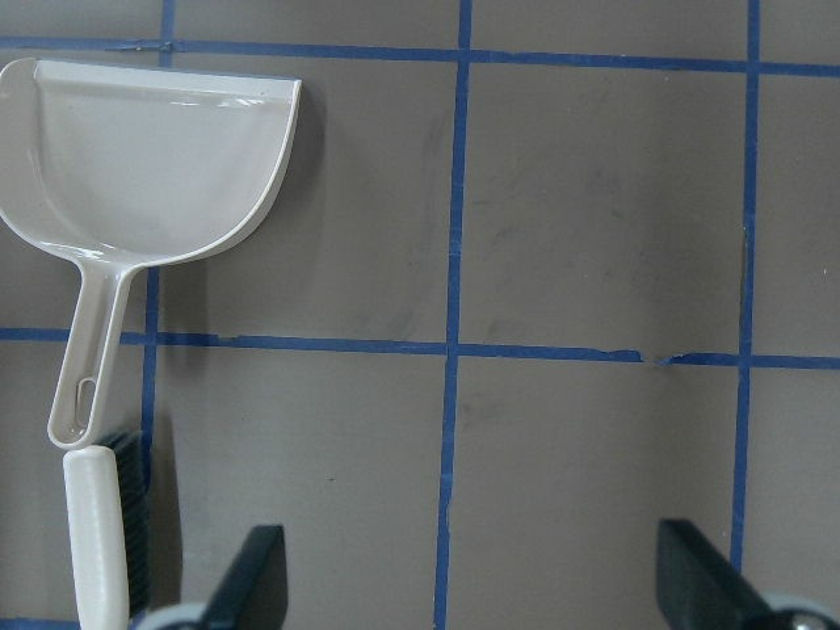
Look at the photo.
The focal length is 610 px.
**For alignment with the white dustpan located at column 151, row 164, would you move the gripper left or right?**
left

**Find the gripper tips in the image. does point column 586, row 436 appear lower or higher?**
higher

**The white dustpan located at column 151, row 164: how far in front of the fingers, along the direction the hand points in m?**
about 0.342 metres

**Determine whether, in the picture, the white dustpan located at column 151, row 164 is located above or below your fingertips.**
above

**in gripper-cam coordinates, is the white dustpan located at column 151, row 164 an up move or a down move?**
up

